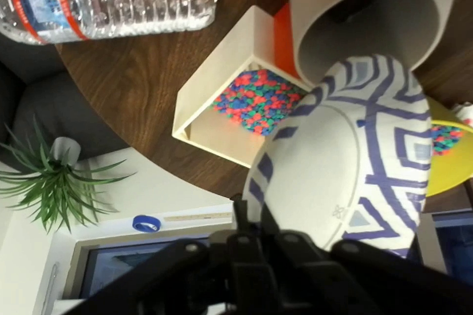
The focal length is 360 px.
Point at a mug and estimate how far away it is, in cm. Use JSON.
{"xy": [384, 35], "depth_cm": 23.9}
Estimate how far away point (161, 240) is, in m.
1.189
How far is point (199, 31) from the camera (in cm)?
33.5
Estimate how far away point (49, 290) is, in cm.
115.5
